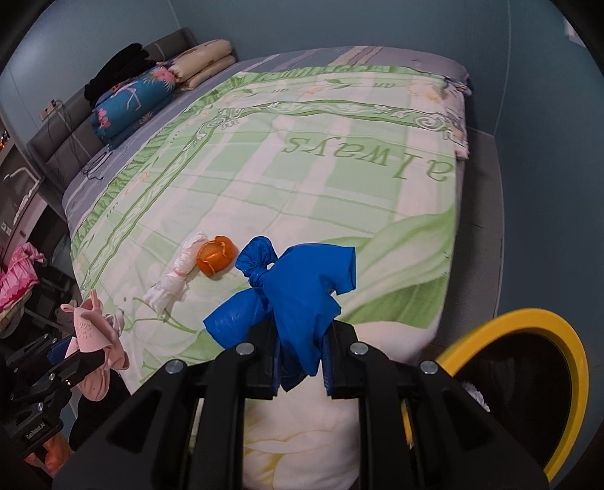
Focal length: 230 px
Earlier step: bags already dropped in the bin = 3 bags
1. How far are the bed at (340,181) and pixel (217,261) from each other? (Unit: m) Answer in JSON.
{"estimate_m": 0.230}
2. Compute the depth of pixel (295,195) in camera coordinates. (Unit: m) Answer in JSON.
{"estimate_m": 0.380}
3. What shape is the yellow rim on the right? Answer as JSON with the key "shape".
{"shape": "round"}
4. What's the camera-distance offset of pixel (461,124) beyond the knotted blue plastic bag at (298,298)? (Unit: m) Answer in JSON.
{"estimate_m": 0.361}
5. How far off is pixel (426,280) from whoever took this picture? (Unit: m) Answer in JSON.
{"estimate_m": 0.259}
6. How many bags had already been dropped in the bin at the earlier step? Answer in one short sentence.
3 bags had already been dropped in the bin.
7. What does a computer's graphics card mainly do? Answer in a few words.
Renders images for display
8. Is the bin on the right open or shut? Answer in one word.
Open
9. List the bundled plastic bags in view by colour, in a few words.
Blue, orange and white
